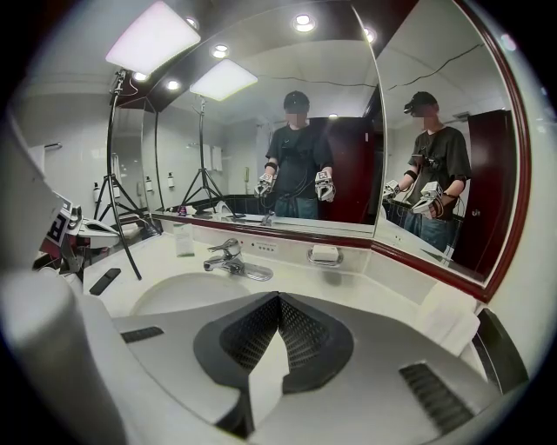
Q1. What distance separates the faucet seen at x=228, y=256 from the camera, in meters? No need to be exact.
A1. 0.40 meters.

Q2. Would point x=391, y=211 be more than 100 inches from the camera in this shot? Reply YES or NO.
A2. NO.

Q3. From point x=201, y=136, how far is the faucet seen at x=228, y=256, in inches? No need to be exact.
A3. They're about 37 inches apart.

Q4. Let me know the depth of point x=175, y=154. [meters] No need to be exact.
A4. Estimated at 1.13 meters.

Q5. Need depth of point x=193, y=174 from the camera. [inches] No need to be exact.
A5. The camera is 55 inches from point x=193, y=174.

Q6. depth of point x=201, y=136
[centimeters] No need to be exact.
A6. 78 centimeters.

